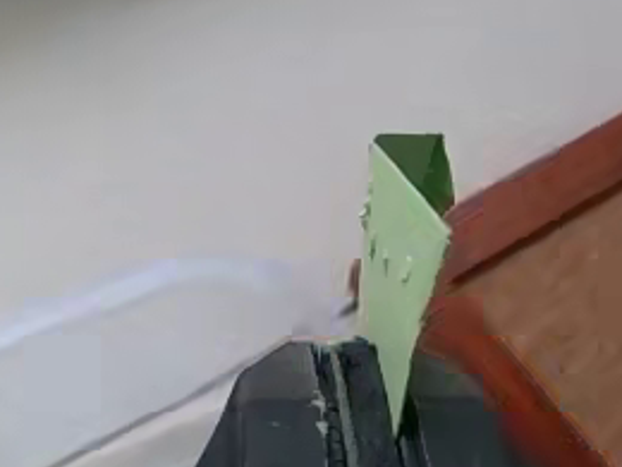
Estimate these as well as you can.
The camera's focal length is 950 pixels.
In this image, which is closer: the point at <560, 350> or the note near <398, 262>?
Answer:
the note near <398, 262>
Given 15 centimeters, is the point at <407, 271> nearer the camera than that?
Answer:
yes
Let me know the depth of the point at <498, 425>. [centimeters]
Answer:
7.6 centimeters
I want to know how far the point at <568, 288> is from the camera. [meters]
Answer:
0.246 meters
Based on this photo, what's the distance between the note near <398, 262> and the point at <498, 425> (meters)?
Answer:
0.015 meters
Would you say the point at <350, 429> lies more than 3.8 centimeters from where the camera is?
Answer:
yes
